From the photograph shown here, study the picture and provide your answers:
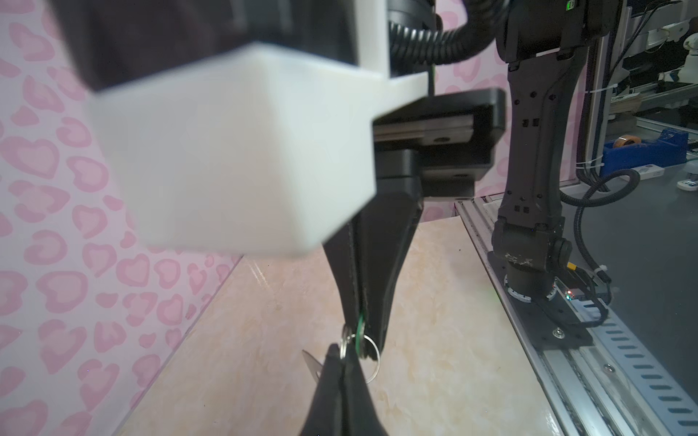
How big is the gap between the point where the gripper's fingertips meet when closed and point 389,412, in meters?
0.333

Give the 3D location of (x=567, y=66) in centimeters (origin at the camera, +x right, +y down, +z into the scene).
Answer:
(24.0, -14.9, 25.6)

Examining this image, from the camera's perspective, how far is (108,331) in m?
0.499

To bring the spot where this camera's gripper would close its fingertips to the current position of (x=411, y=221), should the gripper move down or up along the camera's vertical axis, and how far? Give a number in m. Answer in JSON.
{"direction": "up", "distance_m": 0.050}

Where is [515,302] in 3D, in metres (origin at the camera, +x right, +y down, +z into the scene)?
(0.292, 0.132, 0.404)

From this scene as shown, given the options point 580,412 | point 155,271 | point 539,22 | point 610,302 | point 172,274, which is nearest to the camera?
point 539,22

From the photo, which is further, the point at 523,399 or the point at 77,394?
the point at 77,394

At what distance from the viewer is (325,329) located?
495 mm

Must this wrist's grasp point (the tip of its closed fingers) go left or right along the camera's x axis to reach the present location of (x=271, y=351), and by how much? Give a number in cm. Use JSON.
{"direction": "left", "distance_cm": 13.7}

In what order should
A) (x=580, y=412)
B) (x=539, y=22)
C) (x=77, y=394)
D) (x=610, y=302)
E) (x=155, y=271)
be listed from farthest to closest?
(x=155, y=271) > (x=77, y=394) > (x=610, y=302) > (x=580, y=412) > (x=539, y=22)

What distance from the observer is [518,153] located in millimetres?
315

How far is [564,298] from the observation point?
1.279ft

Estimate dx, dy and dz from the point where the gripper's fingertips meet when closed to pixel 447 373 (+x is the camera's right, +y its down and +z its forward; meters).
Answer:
(0.162, 0.165, 0.267)

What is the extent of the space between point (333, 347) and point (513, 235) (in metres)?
0.363

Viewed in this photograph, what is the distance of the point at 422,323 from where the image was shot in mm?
438

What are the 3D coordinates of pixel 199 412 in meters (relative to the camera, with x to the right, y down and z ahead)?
(-0.249, 0.325, 0.435)

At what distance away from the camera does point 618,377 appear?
0.298 meters

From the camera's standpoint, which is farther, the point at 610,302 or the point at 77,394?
the point at 77,394

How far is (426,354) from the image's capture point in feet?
1.291

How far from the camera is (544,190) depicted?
0.306 metres

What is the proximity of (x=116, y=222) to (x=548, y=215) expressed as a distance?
2.636 ft

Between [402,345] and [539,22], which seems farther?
[402,345]

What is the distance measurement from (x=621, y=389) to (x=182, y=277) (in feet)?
2.800

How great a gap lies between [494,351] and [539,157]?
0.872 feet

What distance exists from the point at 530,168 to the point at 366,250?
0.320 m

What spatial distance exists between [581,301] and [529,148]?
0.259 meters

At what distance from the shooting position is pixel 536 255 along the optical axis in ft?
1.105
